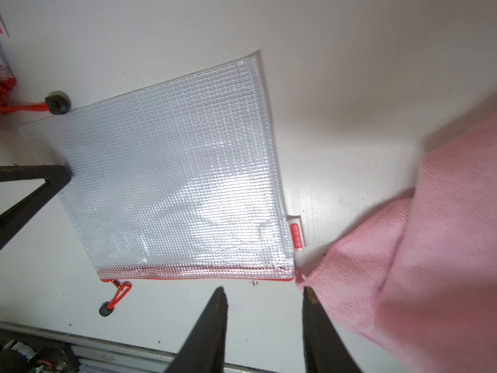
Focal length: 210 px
What lateral offset separates the pink cloth at column 446, row 242 from the gripper's fingertips? I need it in centimeters. Positive means right.
11.8
How much more forward travel do the fingers need to be level with the pink cloth at column 446, row 242? I need it in centimeters.
4.2
